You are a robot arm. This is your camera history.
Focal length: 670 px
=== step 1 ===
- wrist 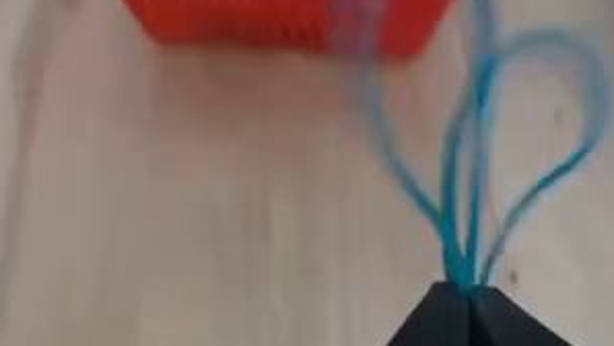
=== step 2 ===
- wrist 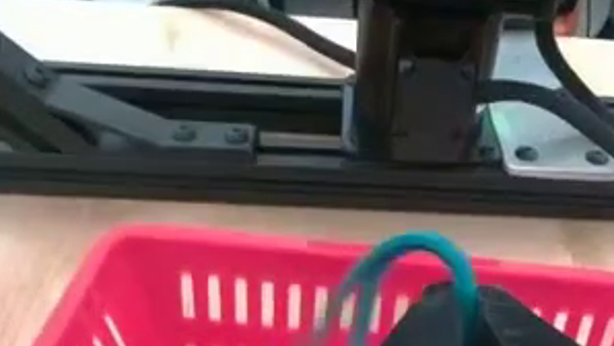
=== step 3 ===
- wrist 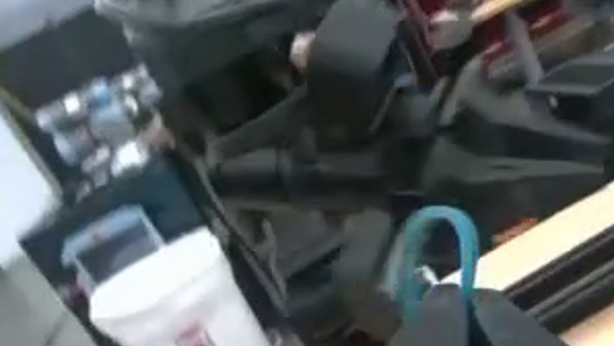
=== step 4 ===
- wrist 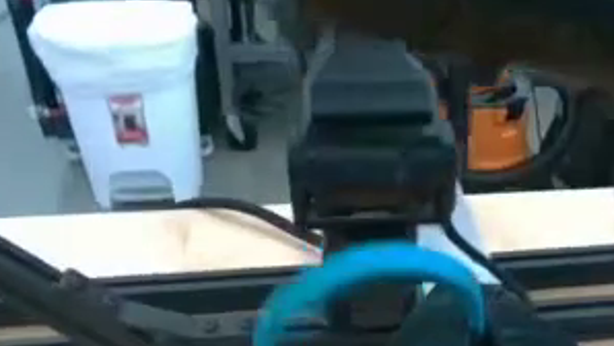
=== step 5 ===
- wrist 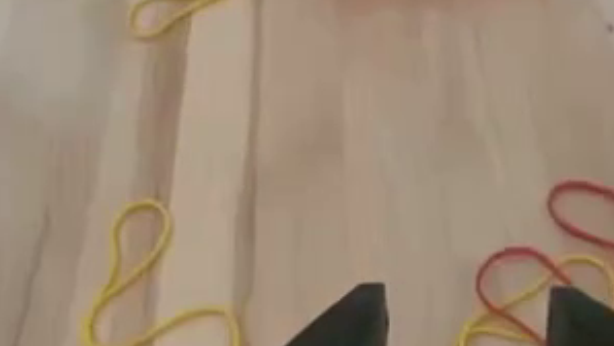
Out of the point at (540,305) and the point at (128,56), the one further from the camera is the point at (128,56).
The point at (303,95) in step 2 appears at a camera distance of 30 cm.
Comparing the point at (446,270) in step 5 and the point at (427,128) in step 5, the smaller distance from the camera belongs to the point at (446,270) in step 5.
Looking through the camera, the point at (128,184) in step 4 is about 219 cm away.
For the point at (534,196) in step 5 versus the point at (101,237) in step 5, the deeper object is the point at (101,237) in step 5.
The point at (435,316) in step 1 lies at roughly 9 cm from the camera.
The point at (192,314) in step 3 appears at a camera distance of 214 cm.
